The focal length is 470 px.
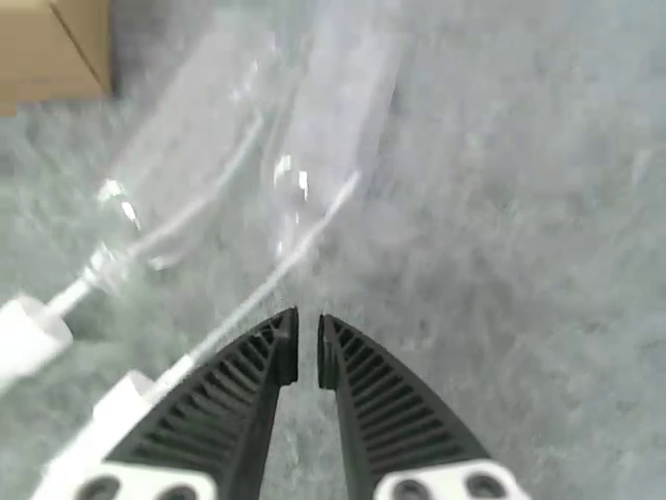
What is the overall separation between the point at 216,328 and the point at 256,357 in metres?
0.08

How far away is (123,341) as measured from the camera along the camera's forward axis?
0.603 feet

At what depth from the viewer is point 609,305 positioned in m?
0.19

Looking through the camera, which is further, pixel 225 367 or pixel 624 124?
pixel 624 124

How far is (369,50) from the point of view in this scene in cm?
22.4

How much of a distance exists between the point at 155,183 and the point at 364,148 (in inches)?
3.63

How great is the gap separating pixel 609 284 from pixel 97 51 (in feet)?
0.77

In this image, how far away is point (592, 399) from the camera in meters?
0.18

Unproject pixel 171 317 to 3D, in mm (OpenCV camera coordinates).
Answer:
(-68, 26, 187)

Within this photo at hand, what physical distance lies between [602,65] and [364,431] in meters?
0.22

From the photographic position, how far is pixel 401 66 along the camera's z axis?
222 millimetres

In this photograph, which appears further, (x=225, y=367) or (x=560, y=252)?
(x=560, y=252)

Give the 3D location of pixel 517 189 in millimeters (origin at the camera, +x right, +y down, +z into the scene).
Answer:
(76, -27, 204)

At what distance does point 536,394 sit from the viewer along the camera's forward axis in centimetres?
18.0

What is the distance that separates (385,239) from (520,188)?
64 mm

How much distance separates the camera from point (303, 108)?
0.704 ft

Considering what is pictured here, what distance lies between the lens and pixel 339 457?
0.17m

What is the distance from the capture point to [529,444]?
175 mm

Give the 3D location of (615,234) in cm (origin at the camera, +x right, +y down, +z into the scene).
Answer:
(11.5, -0.7, 19.9)

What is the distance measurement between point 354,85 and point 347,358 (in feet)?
0.48

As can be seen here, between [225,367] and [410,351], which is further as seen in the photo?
[410,351]
